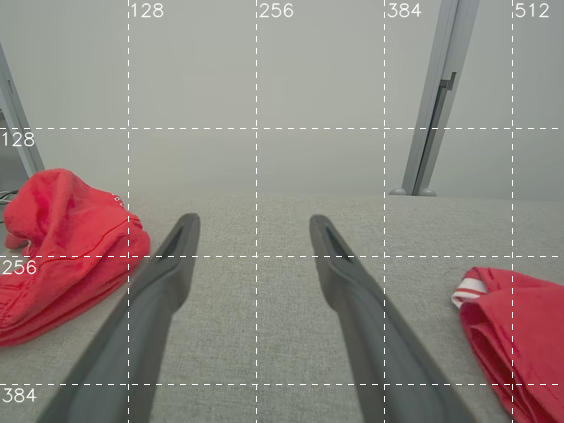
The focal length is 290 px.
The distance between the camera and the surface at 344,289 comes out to 75 mm.
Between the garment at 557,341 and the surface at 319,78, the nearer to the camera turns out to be the garment at 557,341.
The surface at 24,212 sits 256 mm from the camera.
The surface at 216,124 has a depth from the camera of 668 mm.
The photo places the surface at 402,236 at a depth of 321 mm.
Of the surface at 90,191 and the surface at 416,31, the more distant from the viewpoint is the surface at 416,31.
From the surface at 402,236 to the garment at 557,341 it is 156 mm.
